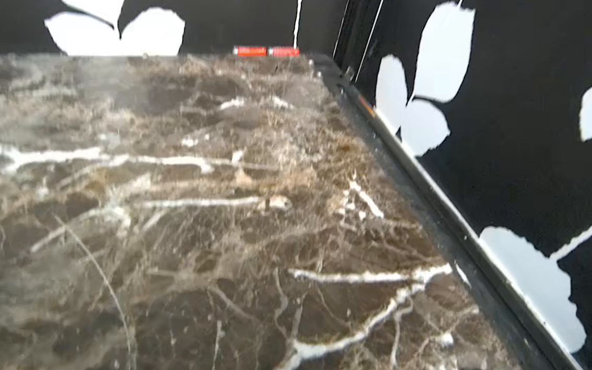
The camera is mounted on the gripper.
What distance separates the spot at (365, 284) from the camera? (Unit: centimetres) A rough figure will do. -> 23 cm.
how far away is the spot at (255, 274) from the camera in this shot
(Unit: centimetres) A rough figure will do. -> 22 cm.
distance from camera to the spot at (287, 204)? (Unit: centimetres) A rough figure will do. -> 26 cm.
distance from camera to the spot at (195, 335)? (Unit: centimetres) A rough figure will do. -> 19 cm.
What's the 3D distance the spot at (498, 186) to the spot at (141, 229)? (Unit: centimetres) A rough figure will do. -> 30 cm.
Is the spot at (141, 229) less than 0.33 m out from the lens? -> Yes.
